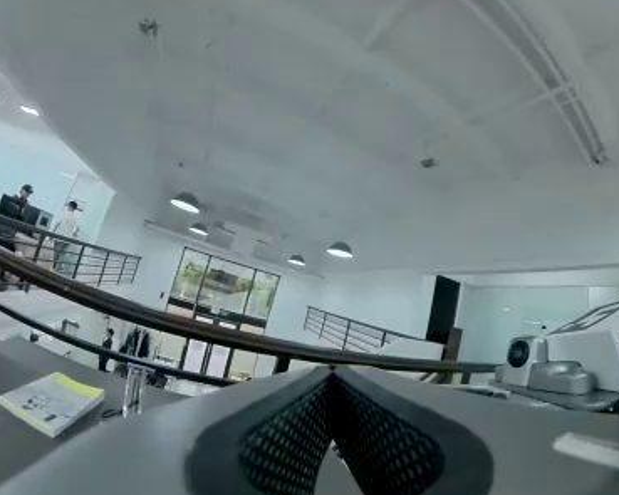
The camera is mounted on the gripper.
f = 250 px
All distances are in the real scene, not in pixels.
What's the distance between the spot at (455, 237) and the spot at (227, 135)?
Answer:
They're about 4.47 m apart.
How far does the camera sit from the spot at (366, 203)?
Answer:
Close to 5.51 m.
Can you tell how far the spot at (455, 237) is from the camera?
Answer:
I'd say 3.96 m.
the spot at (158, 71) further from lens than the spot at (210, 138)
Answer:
No
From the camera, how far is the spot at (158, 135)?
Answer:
The spot at (158, 135) sits about 4.61 m away.
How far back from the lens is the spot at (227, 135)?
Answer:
It's about 4.34 m away.
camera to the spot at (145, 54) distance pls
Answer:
It's 2.69 m away.
